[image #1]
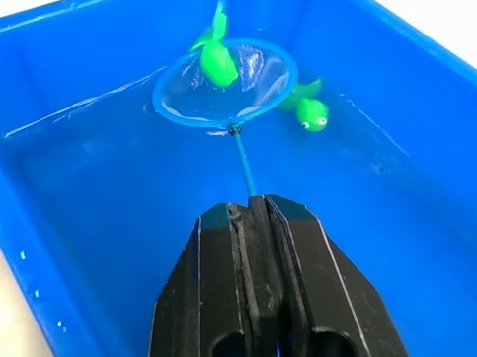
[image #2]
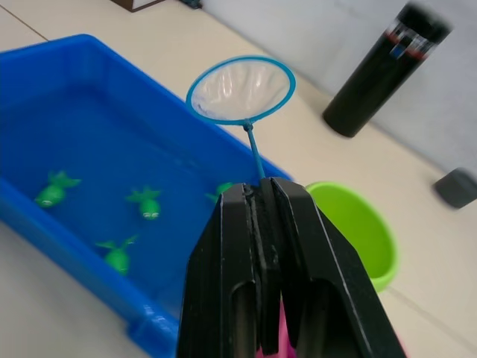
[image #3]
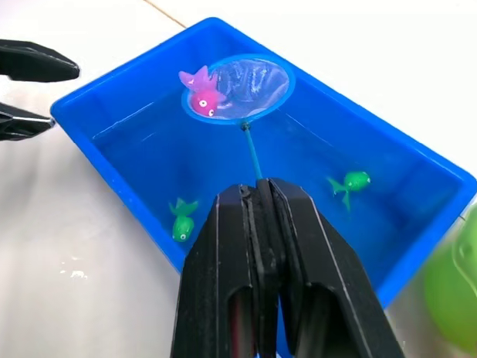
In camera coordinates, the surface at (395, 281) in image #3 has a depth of 17.4 centimetres.
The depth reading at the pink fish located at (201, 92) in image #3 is 20.5 centimetres.
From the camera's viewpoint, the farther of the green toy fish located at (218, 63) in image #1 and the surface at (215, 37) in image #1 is the surface at (215, 37) in image #1.
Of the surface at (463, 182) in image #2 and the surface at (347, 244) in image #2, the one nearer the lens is the surface at (347, 244) in image #2.
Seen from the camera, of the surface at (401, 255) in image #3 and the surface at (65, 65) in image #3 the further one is the surface at (65, 65) in image #3.
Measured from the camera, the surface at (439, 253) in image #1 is 18.7 centimetres away.
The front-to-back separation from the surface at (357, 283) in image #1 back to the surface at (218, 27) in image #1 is 17.0 centimetres.
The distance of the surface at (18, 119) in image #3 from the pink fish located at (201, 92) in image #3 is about 11.7 centimetres.
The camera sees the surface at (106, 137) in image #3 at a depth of 31.3 centimetres.
